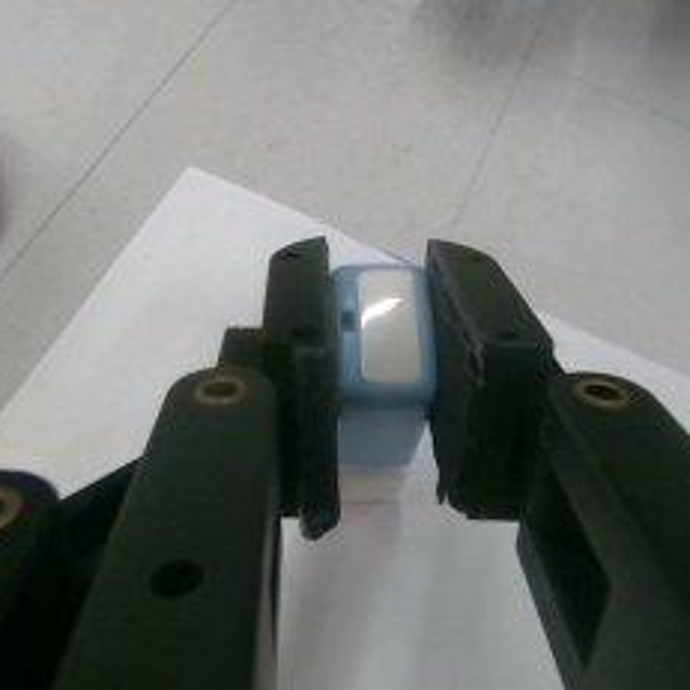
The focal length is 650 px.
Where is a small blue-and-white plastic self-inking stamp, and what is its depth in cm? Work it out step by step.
Pixel: (380, 291)
Opposite edges: (381, 264), (388, 467)
Size in the image = √((388 − 381)² + (467 − 264)²) = 203 px
Physical size ≈ 3.6 cm
Depth = focal length × physical size ÷ size in the image = 650 × 3.6 ÷ 203 = 11.5 cm
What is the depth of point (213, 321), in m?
0.151
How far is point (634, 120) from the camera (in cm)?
20.3
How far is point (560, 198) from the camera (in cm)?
18.3
